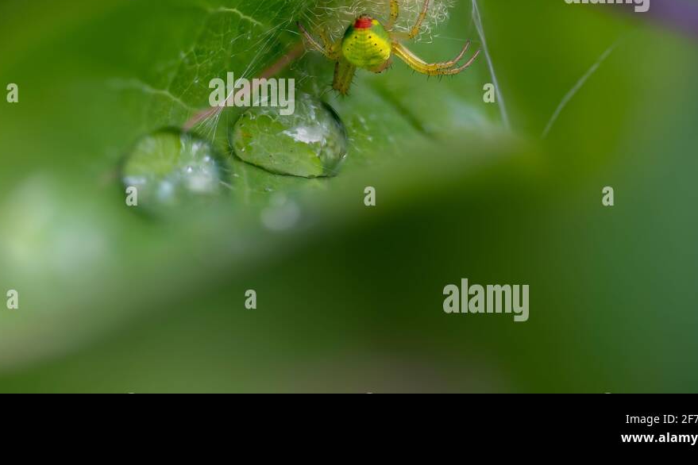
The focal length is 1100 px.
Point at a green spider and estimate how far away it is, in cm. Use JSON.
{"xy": [381, 44], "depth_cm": 7.7}
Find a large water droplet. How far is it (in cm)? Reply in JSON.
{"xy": [291, 138], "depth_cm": 7.6}
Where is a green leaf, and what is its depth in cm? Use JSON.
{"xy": [134, 92], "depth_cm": 7.3}
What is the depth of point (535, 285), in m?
0.096
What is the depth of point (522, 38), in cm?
8.7
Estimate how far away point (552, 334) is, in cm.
9.5
